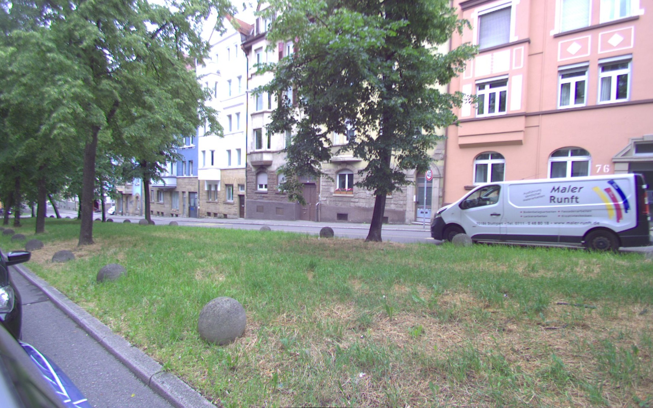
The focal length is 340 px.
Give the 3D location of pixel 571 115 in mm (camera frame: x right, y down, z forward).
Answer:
(10532, -3599, 14309)

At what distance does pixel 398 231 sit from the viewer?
17.1 metres

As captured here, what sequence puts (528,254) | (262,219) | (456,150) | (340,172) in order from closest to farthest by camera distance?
(528,254)
(456,150)
(340,172)
(262,219)

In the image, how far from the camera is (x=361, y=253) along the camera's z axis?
7.25 meters

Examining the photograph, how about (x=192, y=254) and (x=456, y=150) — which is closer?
(x=192, y=254)

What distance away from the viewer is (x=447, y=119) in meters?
7.62

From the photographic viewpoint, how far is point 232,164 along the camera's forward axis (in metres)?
31.5

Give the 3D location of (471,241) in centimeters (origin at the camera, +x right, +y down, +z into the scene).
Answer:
(365, 91, 824)

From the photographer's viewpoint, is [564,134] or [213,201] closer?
[564,134]

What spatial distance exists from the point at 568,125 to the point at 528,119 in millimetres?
1543

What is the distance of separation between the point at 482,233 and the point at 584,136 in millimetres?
8347

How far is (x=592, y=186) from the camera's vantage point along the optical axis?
805 cm

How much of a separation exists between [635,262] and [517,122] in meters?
11.5

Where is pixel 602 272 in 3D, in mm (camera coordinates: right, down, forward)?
(4111, 995, 4965)

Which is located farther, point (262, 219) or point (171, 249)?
point (262, 219)

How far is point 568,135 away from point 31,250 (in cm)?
2072

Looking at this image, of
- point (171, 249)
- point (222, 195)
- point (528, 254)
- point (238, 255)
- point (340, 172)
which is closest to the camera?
point (528, 254)

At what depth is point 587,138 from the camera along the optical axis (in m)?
14.0

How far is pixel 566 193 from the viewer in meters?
8.42

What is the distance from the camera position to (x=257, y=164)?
92.4 feet

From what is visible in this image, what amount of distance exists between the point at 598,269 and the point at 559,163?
1242 cm

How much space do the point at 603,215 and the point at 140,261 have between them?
10627mm

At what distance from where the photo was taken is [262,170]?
2850 centimetres
